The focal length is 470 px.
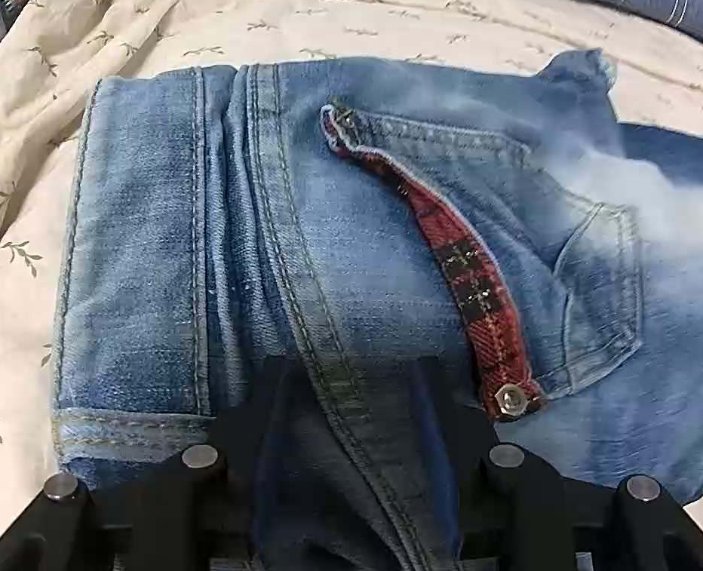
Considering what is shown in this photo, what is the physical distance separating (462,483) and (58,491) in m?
0.072

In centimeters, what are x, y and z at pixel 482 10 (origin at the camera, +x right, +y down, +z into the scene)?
(11.3, -23.3, 33.4)

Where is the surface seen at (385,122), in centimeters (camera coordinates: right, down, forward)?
(1.3, -5.9, 16.1)

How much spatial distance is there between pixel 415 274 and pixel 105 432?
9.6 cm

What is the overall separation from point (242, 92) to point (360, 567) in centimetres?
15.4

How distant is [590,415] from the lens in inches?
5.36

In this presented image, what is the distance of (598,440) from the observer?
132 millimetres

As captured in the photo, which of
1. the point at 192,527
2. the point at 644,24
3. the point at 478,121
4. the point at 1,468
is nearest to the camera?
the point at 192,527

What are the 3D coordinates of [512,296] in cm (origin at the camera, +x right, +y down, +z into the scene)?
(5.2, 0.4, 14.4)

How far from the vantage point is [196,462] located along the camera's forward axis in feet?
0.249

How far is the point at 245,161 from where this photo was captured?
5.51 inches

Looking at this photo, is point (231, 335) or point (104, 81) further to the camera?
point (104, 81)

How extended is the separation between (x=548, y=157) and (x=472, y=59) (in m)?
0.135

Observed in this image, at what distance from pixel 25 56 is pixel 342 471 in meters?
0.275

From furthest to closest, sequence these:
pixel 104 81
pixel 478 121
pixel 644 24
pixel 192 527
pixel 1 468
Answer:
pixel 644 24 > pixel 478 121 > pixel 104 81 > pixel 1 468 > pixel 192 527

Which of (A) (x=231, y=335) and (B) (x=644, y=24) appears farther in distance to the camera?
(B) (x=644, y=24)

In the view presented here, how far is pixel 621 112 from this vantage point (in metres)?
0.282

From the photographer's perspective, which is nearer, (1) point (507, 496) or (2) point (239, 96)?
(1) point (507, 496)

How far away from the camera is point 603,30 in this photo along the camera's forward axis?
1.164 feet

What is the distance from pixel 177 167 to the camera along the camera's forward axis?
13.5 centimetres

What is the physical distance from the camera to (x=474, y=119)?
7.20 inches

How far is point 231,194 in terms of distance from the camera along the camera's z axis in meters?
0.135
